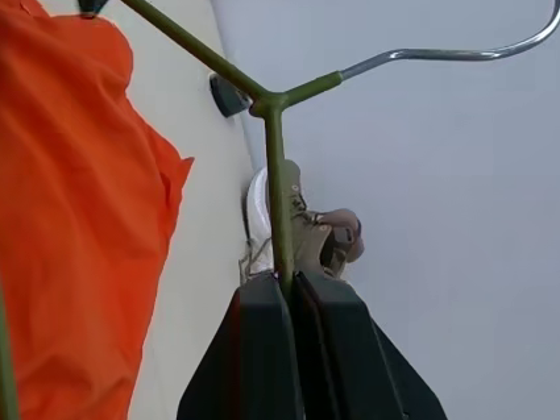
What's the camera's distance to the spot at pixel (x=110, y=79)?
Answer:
0.340 m
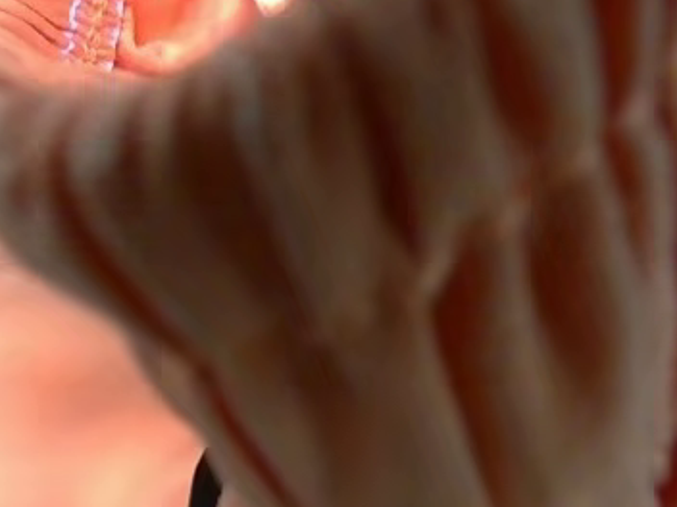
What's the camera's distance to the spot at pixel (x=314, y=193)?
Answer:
0.055 m
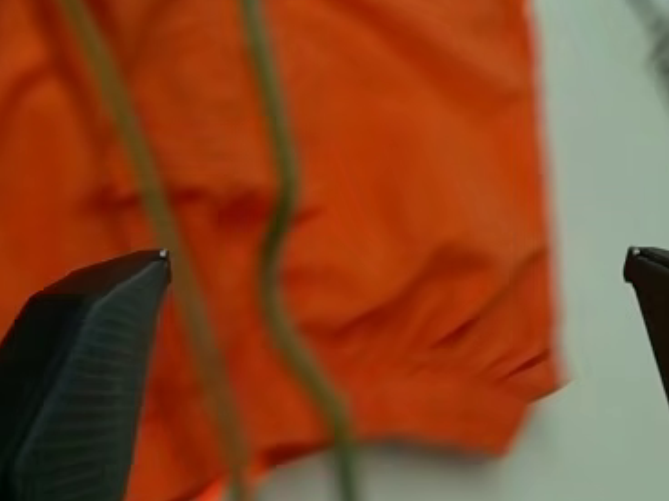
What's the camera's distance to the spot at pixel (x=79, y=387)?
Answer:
0.071 m
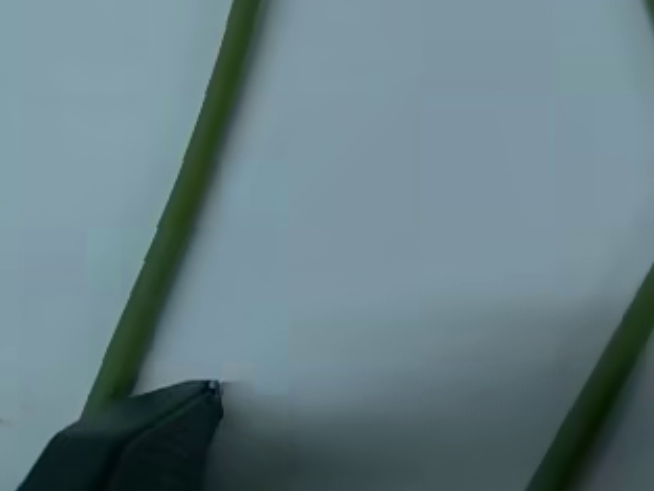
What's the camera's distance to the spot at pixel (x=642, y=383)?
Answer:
0.107 m
